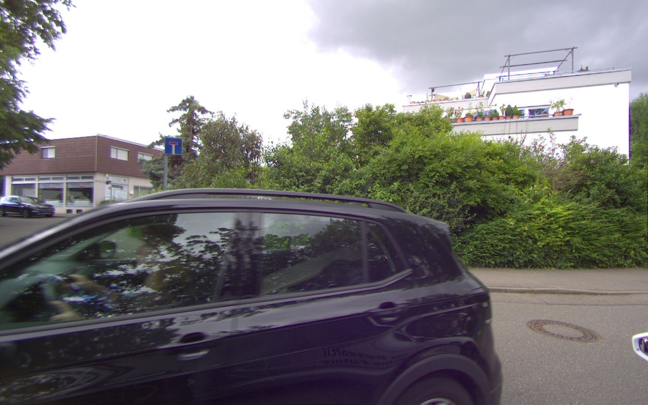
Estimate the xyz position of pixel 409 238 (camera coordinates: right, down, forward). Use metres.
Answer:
(0.61, 0.24, 2.43)

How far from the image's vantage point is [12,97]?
67.7ft

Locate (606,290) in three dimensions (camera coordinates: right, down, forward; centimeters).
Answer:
(546, 159, 647)

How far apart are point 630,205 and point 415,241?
10483mm

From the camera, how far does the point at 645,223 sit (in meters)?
9.40

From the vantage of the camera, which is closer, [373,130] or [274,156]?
[274,156]

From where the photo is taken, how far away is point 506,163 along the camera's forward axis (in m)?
9.48

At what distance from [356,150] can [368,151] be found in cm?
36

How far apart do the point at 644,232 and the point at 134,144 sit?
126 ft

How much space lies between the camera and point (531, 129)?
15.2m

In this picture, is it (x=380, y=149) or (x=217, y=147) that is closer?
(x=380, y=149)

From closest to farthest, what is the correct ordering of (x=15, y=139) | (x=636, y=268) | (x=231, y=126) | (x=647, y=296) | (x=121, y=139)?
(x=647, y=296)
(x=636, y=268)
(x=231, y=126)
(x=15, y=139)
(x=121, y=139)

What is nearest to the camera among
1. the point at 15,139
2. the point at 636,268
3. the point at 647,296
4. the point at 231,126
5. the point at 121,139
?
the point at 647,296

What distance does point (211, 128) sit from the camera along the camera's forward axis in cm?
1167

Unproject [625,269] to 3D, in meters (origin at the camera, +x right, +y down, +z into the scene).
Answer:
(7.72, 1.60, 8.59)

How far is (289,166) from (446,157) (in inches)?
164

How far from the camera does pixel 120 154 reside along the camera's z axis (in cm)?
3265

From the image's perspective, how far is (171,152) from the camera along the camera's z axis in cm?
856

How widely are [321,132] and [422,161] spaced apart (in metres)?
3.20

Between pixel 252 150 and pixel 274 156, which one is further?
pixel 252 150

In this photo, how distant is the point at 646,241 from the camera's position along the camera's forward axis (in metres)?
9.43

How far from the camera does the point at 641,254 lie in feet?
31.2

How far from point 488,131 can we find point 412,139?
9.06m
